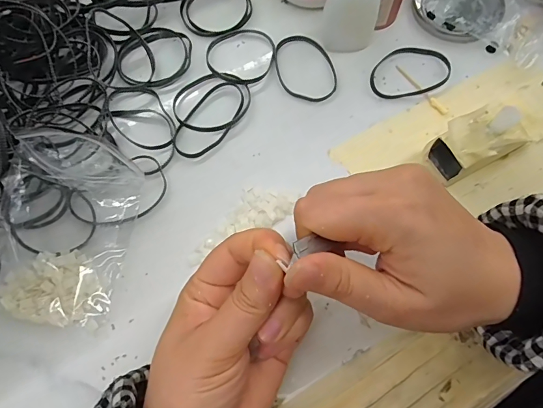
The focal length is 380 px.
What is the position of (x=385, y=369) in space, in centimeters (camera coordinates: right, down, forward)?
(7.3, 10.5, 24.5)

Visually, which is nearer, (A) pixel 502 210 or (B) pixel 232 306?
(B) pixel 232 306

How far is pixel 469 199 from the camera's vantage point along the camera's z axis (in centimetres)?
29.1

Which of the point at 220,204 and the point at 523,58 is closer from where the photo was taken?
the point at 220,204

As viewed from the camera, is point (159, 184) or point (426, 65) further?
point (426, 65)

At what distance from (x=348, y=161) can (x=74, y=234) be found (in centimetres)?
21.0

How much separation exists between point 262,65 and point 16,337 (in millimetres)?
271

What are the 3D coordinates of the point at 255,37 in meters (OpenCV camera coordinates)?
(-0.014, -0.148, 0.341)

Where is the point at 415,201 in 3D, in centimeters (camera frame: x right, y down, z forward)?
(6.4, -0.1, 17.2)

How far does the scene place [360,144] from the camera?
0.31 m

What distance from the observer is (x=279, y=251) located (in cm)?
17.0

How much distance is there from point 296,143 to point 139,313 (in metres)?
0.17

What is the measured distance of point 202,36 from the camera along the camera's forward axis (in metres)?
0.34

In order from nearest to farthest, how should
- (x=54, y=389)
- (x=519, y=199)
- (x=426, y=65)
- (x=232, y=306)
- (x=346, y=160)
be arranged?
1. (x=232, y=306)
2. (x=519, y=199)
3. (x=54, y=389)
4. (x=346, y=160)
5. (x=426, y=65)

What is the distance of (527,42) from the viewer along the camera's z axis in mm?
328

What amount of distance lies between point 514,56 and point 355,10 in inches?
5.58

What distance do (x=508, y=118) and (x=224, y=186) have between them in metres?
0.20

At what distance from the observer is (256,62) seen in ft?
1.08

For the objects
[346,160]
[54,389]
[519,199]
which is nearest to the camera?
[519,199]

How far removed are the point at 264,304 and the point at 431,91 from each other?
24.7cm

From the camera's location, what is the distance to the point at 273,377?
204 mm

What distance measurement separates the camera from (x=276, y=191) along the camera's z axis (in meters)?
0.29

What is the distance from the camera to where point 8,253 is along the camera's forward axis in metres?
0.27
